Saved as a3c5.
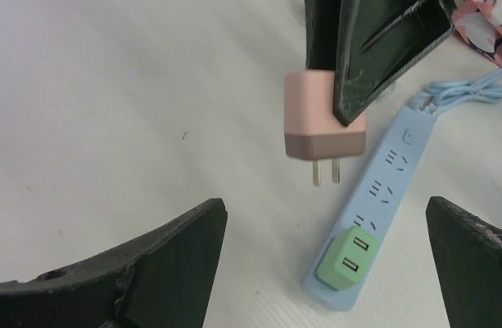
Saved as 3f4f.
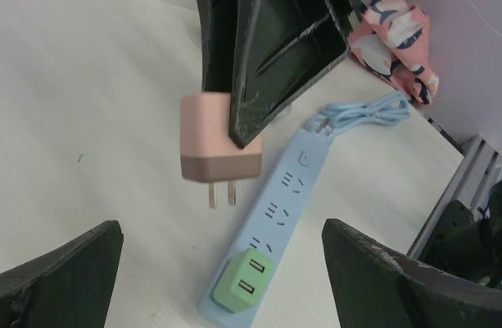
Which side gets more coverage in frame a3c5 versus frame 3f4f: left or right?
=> Left.
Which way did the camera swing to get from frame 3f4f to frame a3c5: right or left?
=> Left.
